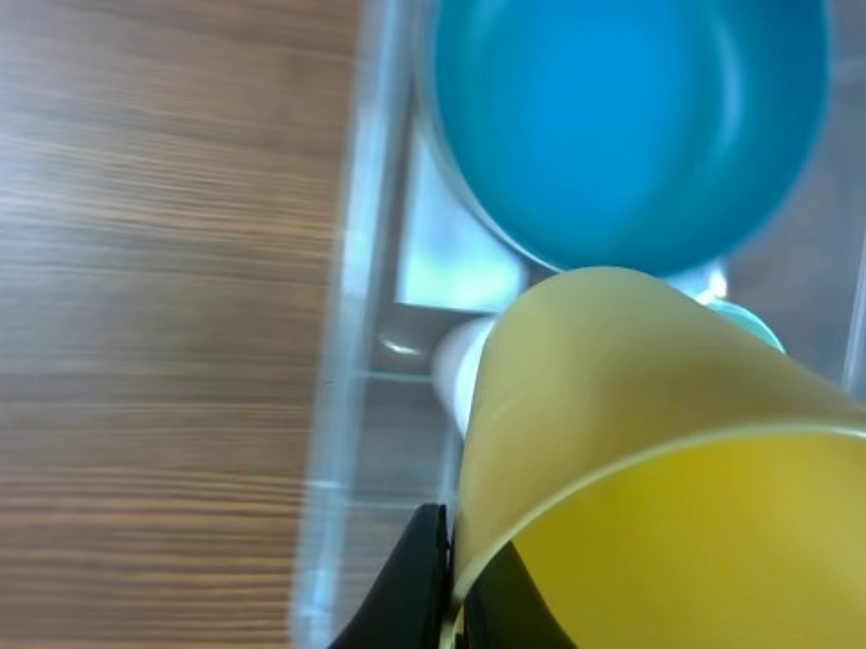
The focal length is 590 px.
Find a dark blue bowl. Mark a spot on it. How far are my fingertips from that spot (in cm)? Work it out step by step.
Where the fingertips would meet: at (455, 533), depth ≈ 9.5 cm
Dark blue bowl: at (630, 109), depth ≈ 34.1 cm
Forward = object depth − fingertip depth = 34.1 − 9.5 = 24.6 cm
Right of the fingertips ≈ 10.0 cm
Down from the fingertips ≈ -16.0 cm
Straight-line distance = √(forward² + right² + down²) = √(24.6² + 10.0² + (-16.0)²) = 31.0 cm
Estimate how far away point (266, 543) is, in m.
0.318
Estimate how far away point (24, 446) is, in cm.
28.3
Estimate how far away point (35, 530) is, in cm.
28.7
